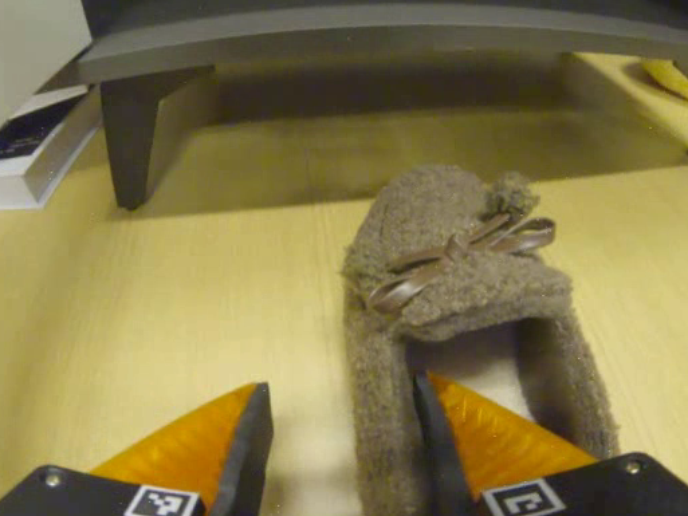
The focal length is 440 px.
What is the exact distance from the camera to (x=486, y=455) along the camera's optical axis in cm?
10.0

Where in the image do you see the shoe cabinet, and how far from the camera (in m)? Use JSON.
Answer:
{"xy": [407, 20], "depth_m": 0.171}

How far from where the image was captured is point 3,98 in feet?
0.382

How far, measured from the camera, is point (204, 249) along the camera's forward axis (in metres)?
0.260

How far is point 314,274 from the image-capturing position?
0.814 ft

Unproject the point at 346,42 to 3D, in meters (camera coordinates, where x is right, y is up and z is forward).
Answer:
(0.002, 0.110, 0.170)

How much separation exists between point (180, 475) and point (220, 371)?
11.7 centimetres

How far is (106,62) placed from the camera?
16.4 cm

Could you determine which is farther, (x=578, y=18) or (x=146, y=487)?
(x=578, y=18)

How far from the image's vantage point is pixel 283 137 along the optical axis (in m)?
0.332

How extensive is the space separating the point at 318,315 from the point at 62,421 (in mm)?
162

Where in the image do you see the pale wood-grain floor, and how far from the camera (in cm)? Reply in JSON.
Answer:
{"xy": [31, 329], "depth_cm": 21.9}

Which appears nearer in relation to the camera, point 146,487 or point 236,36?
point 146,487

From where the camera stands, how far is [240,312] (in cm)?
23.2

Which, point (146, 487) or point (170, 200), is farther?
point (170, 200)

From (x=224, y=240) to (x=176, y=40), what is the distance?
143 mm

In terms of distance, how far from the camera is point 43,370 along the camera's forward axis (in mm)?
202

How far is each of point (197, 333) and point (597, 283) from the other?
232 mm

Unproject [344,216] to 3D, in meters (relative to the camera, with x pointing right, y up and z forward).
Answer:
(0.000, 0.030, 0.276)
